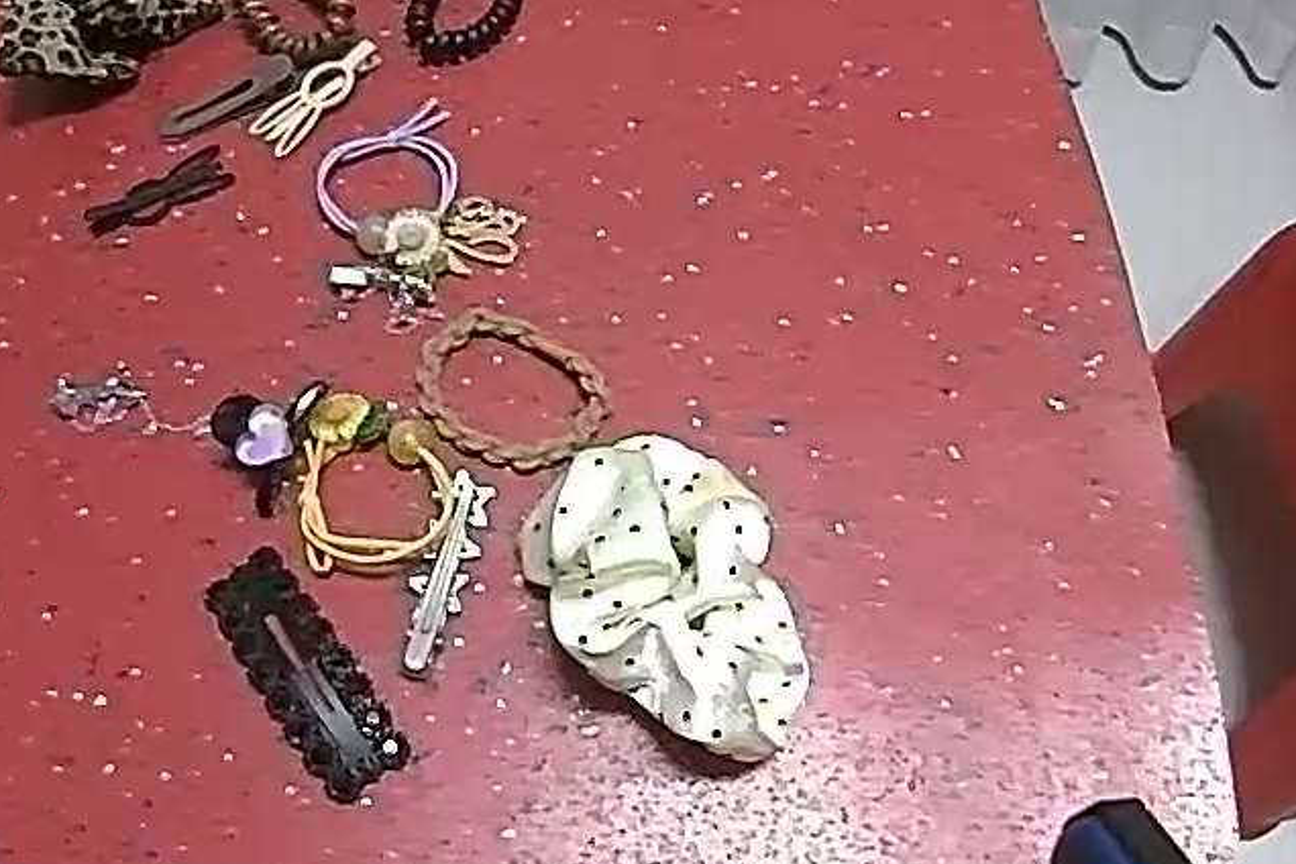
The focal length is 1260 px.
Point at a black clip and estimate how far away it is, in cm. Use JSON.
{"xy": [200, 168], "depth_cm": 43.7}
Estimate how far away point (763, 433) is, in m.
0.38
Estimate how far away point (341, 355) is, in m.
0.40
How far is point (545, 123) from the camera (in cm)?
43.4
